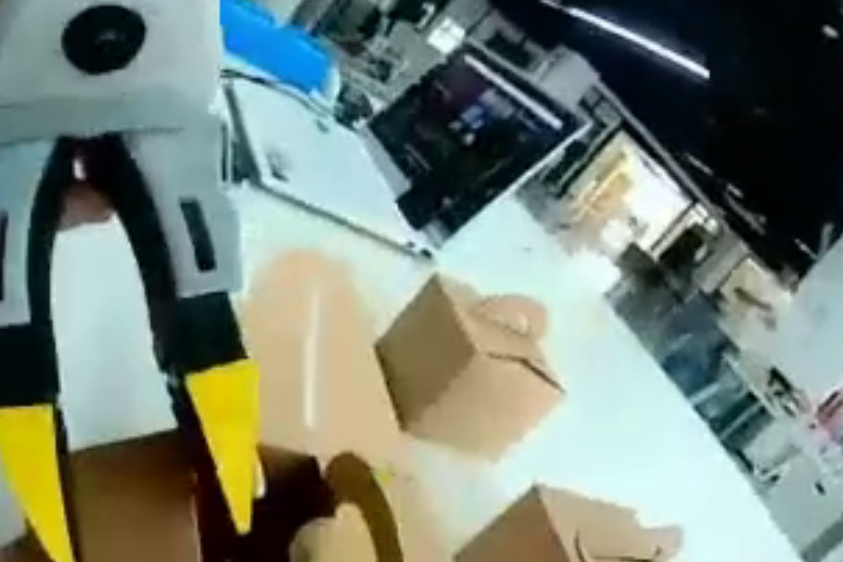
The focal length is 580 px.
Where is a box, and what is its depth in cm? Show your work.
Location: (463, 363)
Endpoints: (443, 444), (492, 299)
Span in the image = √((492 − 443)² + (444 − 299)²) = 153 px
Physical span ≈ 10.9 cm
Depth = focal length × physical span / span in the image = 580 × 10.9 / 153 = 41.3 cm
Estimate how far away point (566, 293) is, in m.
1.114
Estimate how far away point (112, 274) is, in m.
0.313
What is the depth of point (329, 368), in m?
0.220
